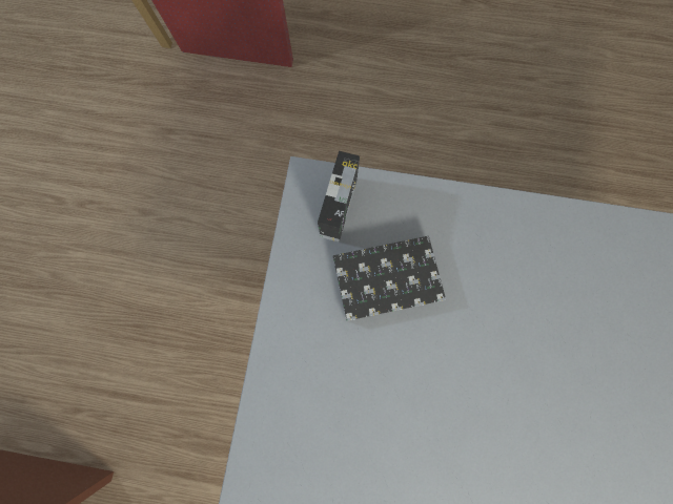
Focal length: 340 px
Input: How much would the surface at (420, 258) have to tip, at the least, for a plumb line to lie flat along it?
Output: about 90 deg
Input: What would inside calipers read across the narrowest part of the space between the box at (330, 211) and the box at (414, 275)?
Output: about 1.3 in
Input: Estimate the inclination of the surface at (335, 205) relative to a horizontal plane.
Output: about 0 deg
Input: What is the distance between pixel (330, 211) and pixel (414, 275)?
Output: about 9.5 in
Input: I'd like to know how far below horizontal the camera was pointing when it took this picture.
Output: about 79 deg
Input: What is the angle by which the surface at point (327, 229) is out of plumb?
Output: about 1 deg
